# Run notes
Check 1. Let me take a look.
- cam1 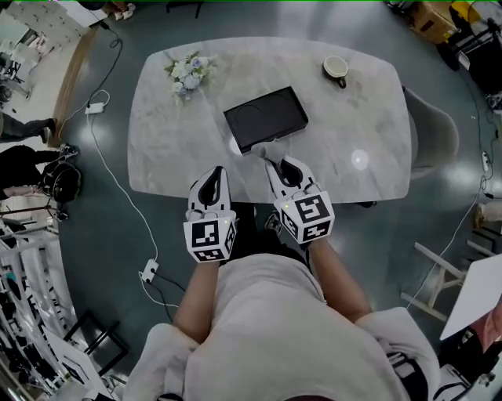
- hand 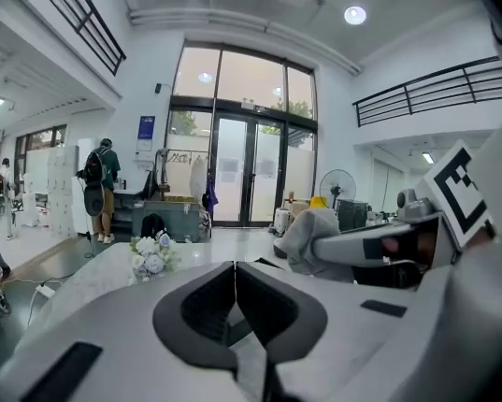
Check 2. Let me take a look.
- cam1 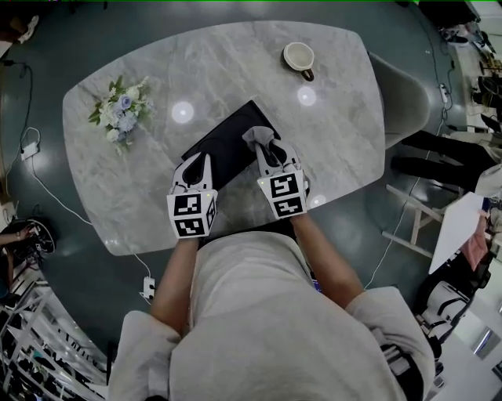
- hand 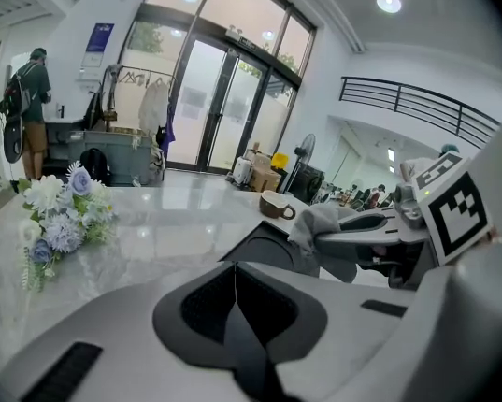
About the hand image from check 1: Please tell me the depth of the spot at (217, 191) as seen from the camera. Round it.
Approximately 2.8 m
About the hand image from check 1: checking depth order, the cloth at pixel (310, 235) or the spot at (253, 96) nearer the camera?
The cloth at pixel (310, 235)
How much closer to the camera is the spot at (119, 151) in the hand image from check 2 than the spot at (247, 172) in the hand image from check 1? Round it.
1.7 m
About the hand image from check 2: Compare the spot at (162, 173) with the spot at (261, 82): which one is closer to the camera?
The spot at (162, 173)
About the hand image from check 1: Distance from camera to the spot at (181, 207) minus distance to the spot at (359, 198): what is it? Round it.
Approximately -1.6 m
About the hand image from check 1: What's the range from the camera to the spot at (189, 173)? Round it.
Approximately 2.4 m
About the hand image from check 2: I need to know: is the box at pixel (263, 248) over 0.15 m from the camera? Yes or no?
Yes
